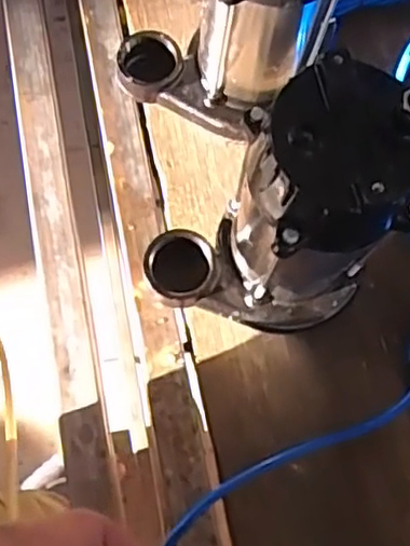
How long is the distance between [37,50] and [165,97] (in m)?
0.146

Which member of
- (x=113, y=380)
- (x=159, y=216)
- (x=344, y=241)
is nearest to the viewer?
(x=344, y=241)

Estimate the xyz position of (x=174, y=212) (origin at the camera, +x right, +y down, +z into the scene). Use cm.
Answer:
(-2.7, -5.5, 61.3)

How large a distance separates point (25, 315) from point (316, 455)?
3.013 ft

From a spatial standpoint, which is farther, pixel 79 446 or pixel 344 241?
pixel 79 446

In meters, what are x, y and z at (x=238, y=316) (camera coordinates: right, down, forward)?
(0.026, 0.033, 0.528)

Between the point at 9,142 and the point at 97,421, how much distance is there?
1.043 meters

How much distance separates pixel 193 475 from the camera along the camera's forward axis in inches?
21.68

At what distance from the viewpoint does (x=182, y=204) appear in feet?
2.003

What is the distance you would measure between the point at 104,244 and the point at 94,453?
2.593 ft

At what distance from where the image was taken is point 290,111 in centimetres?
34.6

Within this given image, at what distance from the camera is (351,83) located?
1.141ft

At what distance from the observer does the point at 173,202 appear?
61.2 centimetres

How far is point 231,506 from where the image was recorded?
547 mm

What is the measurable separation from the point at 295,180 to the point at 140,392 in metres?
1.016

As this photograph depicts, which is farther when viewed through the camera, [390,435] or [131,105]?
[131,105]

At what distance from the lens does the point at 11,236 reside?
137.9cm

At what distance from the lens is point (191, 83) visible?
0.576 meters

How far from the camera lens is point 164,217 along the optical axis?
0.621 m

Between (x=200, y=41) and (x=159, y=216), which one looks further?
(x=159, y=216)

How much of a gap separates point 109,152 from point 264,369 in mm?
235

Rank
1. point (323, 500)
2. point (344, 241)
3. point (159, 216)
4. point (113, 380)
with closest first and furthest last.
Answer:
point (344, 241) → point (323, 500) → point (159, 216) → point (113, 380)

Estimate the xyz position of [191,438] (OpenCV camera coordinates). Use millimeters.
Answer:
(-10, 130, 561)
